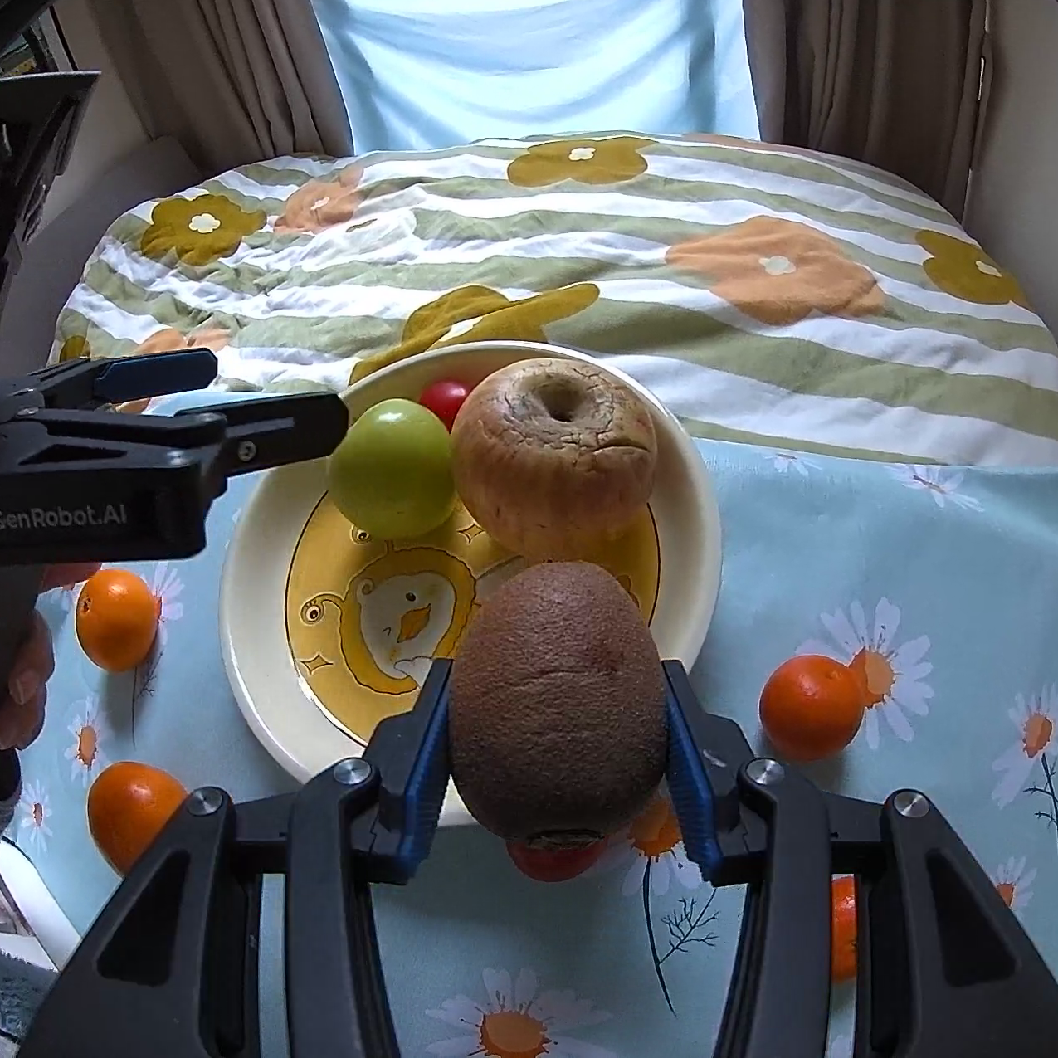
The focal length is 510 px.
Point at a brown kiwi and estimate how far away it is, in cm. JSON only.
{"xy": [558, 707], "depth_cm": 9.1}
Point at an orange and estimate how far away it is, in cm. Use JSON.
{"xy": [116, 602], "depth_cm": 19.1}
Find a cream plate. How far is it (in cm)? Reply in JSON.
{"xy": [314, 592], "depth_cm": 20.8}
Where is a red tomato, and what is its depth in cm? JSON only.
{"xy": [443, 397], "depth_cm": 21.7}
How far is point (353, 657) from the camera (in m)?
0.192
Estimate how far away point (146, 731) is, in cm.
19.4
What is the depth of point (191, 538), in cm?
8.3
